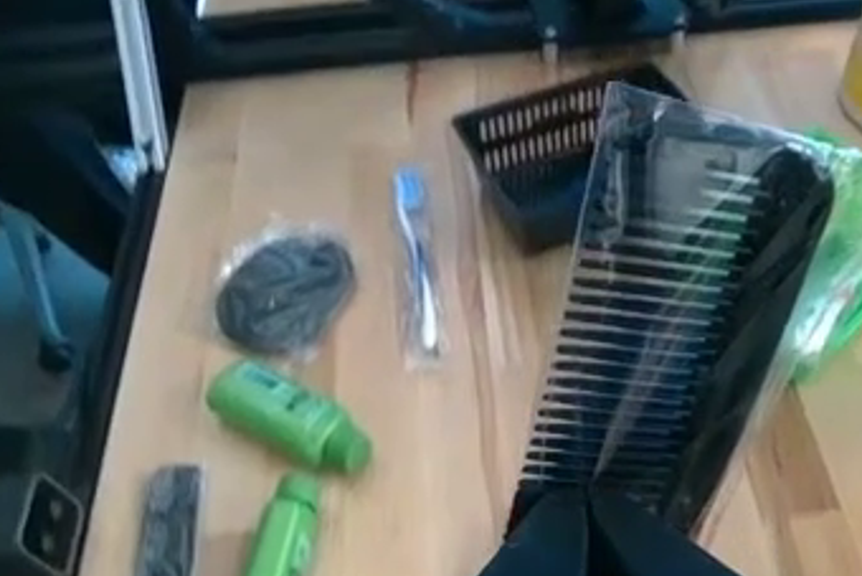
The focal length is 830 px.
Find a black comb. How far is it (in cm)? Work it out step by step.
Pixel: (711, 196)
Edges: (567, 305), (774, 354)
Apparent size = sqrt((774 - 567)**2 + (354 - 305)**2) = 213 px
Real size ~ 3.1 cm
Distance from the camera = focal length * real size / apparent size = 830 * 3.1 / 213 = 12.1 cm
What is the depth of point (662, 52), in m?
0.686
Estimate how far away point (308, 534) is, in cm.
41.3
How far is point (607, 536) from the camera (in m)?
0.088
